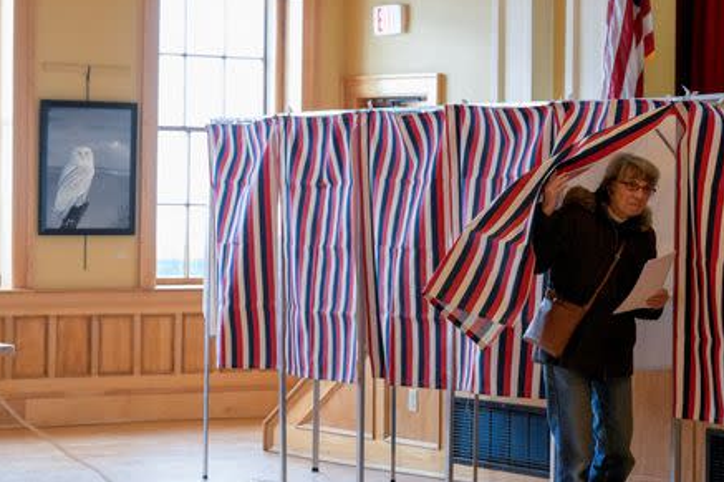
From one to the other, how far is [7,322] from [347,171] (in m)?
3.54

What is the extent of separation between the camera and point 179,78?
10.9 metres

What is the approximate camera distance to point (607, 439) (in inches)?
245

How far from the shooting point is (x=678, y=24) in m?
9.44

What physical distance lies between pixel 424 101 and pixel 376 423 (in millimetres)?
2589

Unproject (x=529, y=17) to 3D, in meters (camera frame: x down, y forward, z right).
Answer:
(-1.18, 8.97, 0.88)

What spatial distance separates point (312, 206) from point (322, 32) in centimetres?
375

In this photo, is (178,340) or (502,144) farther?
(178,340)

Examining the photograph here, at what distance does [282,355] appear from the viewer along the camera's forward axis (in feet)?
25.3

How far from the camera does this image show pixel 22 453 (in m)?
9.15

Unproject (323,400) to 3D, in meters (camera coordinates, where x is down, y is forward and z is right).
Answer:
(0.83, 8.80, -0.20)

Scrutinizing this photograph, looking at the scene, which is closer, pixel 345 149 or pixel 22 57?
pixel 345 149

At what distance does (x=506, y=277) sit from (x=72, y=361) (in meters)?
4.60

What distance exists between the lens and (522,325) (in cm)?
673

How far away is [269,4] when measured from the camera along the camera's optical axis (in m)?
11.2

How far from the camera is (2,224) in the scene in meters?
10.3

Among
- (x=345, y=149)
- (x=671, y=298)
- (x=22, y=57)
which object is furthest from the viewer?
(x=22, y=57)

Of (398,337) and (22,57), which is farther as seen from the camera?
(22,57)

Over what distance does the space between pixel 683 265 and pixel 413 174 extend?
4.64 ft

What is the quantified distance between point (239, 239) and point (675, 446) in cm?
251

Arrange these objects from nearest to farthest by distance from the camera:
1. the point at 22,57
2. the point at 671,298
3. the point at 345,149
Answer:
the point at 671,298 < the point at 345,149 < the point at 22,57

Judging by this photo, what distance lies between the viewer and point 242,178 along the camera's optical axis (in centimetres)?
796

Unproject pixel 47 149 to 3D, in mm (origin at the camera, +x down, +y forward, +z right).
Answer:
(-557, 10235, -1921)
